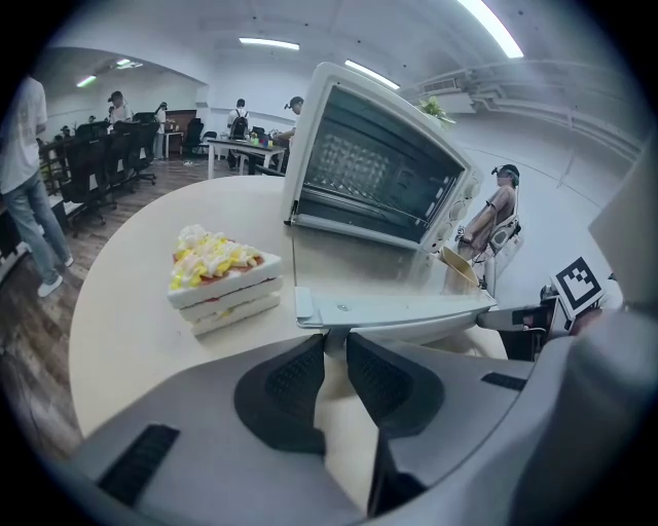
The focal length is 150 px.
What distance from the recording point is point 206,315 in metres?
0.099

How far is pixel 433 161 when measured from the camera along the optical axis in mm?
298

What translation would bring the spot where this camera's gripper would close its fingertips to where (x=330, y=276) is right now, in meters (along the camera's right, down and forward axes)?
(-0.008, -0.028, 0.110)

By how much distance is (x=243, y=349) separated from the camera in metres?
0.112

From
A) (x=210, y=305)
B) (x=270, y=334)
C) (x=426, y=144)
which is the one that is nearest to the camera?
(x=210, y=305)

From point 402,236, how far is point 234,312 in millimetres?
370

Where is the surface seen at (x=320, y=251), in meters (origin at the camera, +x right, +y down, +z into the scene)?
(-0.017, -0.014, 0.260)

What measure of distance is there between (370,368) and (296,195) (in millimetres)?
246

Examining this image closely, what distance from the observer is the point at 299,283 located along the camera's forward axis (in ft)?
0.634

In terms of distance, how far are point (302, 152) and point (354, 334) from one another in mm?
232

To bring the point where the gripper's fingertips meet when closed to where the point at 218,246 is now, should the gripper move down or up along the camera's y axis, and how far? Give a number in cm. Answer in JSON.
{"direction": "up", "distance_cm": 6.3}

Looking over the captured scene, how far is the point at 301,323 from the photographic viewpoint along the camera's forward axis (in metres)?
0.093

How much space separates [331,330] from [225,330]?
98 mm

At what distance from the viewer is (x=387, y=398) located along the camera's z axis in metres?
0.065

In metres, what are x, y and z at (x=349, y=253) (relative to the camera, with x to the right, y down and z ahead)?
(0.034, -0.011, 0.282)

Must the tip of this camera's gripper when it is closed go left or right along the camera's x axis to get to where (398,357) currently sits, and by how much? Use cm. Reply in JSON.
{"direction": "right", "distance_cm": 2.8}

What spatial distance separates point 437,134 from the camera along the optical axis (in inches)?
7.60

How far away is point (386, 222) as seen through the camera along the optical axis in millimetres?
384

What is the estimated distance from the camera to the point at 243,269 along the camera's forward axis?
0.341ft

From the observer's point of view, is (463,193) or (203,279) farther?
(463,193)

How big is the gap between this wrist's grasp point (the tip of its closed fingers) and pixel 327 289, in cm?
9.1

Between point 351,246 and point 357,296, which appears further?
point 351,246

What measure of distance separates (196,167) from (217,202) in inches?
150.08

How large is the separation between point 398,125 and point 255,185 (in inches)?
16.56

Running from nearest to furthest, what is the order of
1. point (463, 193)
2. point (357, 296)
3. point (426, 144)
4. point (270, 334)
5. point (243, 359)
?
point (243, 359)
point (270, 334)
point (357, 296)
point (426, 144)
point (463, 193)

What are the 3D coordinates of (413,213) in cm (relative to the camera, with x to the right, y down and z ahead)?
(23.1, -12.8, 39.2)

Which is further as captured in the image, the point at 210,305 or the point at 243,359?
the point at 210,305
